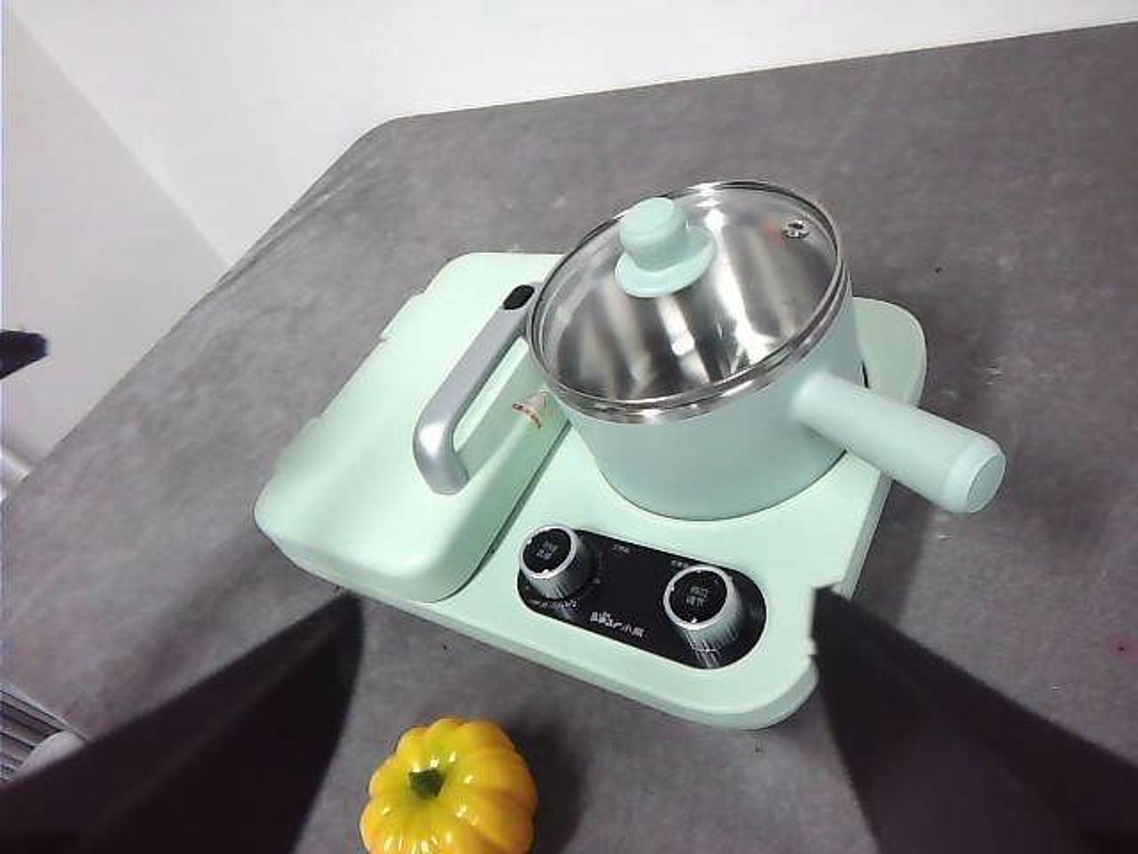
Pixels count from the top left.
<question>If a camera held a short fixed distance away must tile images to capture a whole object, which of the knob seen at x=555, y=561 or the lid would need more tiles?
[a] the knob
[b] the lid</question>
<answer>[b] the lid</answer>
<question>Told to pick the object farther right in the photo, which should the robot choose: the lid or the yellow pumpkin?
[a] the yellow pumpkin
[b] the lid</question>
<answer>[b] the lid</answer>
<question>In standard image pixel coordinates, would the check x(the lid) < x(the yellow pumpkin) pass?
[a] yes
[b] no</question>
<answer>[b] no</answer>
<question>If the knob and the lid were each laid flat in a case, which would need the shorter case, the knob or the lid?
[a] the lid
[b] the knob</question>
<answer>[b] the knob</answer>
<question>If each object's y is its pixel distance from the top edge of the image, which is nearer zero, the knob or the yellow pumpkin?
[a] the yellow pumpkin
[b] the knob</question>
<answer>[b] the knob</answer>
